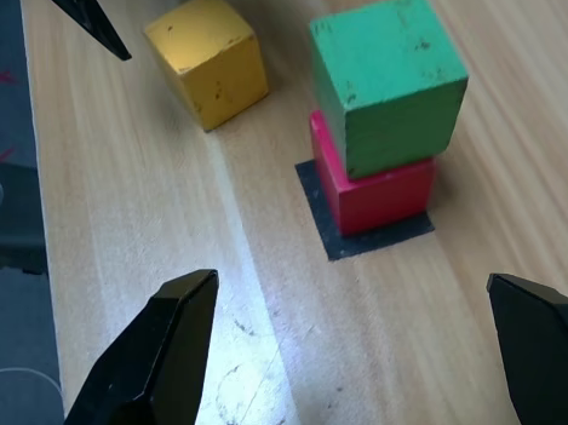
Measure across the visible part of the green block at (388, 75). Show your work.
Actual size ~ 5.7 cm
Edges: (367, 6), (414, 160)
Size in the image = sqrt((414 - 367)**2 + (160 - 6)**2) = 161 px
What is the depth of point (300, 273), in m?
0.21
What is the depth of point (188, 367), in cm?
10.0
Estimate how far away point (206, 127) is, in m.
0.24
